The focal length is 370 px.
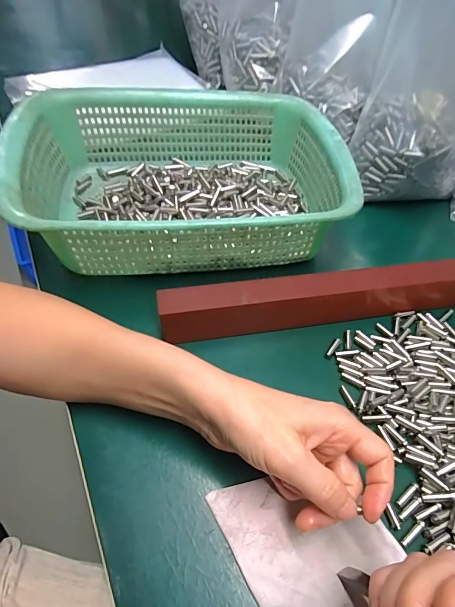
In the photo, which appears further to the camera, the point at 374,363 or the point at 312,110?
the point at 312,110

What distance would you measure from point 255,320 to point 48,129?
0.964ft

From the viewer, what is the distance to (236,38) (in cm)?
57.1

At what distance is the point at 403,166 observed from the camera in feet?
1.361

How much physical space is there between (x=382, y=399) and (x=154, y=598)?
7.95 inches

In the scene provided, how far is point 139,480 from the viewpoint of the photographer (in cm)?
23.2

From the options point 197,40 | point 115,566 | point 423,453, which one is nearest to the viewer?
point 115,566

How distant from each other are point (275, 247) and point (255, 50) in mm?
347

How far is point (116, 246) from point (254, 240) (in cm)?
11.4

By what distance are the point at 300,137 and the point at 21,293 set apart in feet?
1.092

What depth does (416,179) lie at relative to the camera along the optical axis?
42.2cm

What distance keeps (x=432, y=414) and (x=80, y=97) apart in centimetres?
44.8

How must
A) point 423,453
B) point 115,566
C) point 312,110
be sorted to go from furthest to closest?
point 312,110, point 423,453, point 115,566

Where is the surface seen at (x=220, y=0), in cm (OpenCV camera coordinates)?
(-0.1, -40.8, 62.4)

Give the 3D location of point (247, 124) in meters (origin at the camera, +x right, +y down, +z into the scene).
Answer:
(0.028, -0.193, 0.471)

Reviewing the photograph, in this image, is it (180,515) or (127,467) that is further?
(127,467)

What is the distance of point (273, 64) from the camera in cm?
56.4

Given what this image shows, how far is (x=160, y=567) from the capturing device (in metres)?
0.194

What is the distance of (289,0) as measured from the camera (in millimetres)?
539

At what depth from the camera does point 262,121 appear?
0.470 meters

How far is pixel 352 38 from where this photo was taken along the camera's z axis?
0.449 meters

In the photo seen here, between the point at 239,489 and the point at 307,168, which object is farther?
the point at 307,168

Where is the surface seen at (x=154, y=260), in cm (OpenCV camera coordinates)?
(-6.1, -3.1, 34.2)
